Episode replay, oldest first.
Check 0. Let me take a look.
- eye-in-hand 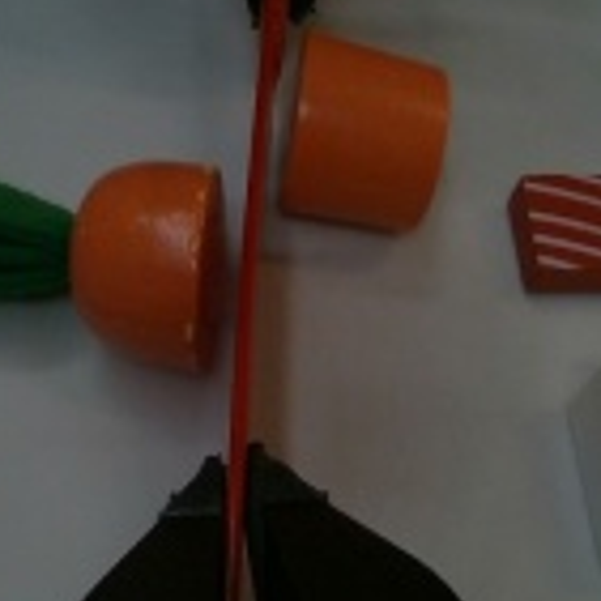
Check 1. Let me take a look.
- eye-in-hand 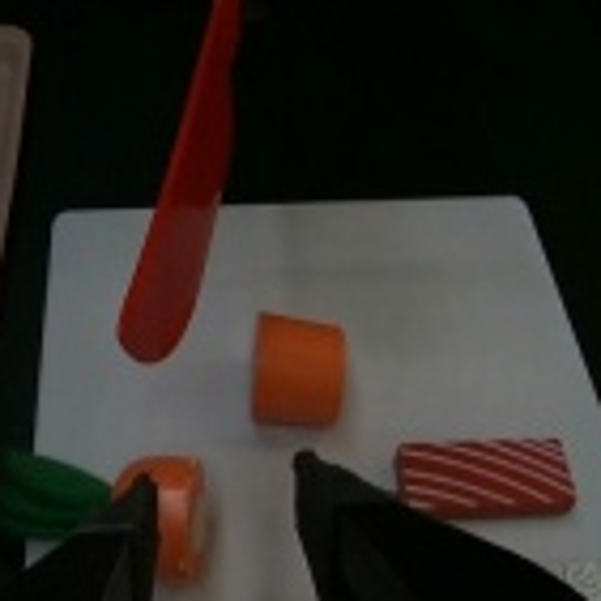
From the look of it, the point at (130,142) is 0.42 m from the camera.
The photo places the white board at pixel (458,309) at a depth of 0.37 m.
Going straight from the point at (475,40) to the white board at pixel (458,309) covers 0.20 m.
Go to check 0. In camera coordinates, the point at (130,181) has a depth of 0.16 m.
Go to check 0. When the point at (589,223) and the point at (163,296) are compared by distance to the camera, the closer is the point at (163,296).
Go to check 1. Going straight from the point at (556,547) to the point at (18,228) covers 0.31 m.
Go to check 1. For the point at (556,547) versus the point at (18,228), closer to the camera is the point at (556,547).
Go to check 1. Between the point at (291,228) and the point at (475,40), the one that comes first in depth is the point at (291,228).
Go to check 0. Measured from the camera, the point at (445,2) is 0.26 m away.
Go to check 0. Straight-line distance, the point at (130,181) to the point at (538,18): 0.17 m.
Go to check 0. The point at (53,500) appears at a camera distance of 0.16 m.
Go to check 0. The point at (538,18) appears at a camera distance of 0.26 m.
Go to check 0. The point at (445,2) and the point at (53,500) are 0.19 m apart.
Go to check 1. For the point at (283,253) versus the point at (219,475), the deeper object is the point at (283,253).
